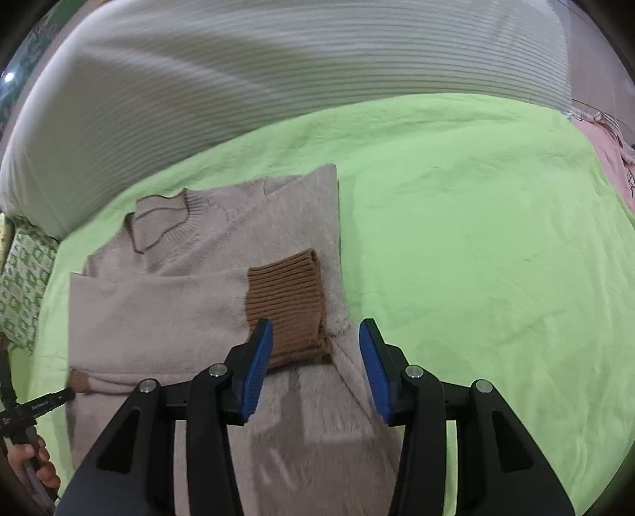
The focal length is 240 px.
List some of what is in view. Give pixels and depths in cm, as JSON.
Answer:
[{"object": "white ribbed bolster", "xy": [278, 63], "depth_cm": 23.2}, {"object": "green sheet", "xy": [475, 239], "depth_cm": 17.8}]

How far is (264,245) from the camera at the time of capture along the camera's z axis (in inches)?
8.53

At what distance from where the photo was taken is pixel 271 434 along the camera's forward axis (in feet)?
0.47

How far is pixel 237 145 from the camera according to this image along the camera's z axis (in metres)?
0.30

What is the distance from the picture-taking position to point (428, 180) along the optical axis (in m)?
0.22

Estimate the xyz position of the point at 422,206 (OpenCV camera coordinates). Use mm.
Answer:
(99, -53, 209)

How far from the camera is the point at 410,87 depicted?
0.27m

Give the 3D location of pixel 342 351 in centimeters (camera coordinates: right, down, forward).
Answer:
(1.8, 5.8, 15.6)

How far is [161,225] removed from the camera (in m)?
0.26

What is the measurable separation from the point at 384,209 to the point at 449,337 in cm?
12.7

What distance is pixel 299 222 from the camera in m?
0.21

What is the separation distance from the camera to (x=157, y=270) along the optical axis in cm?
24.1

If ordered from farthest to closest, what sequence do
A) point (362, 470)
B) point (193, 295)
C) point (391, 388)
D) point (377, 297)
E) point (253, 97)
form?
point (253, 97) > point (193, 295) > point (377, 297) > point (362, 470) > point (391, 388)

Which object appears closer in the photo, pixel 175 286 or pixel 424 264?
pixel 424 264

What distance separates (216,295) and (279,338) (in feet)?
0.26

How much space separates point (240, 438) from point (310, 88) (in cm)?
38.8

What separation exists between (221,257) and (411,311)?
178 millimetres

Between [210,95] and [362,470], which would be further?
[210,95]
